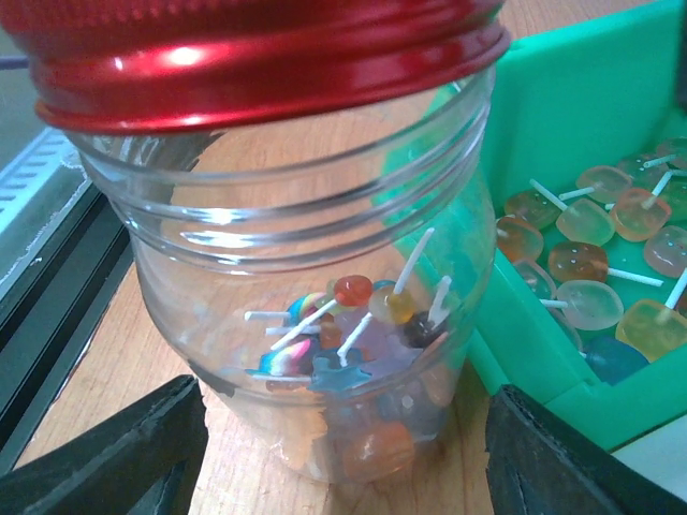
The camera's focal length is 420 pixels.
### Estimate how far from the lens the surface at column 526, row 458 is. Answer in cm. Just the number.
7.4

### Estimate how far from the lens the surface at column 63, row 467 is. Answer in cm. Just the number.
6.0

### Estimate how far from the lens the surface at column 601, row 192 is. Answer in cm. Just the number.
19.1

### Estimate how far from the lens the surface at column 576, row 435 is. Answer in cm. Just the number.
6.8

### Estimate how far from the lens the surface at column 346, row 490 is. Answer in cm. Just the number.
13.6

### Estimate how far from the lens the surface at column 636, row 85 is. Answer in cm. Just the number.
17.0

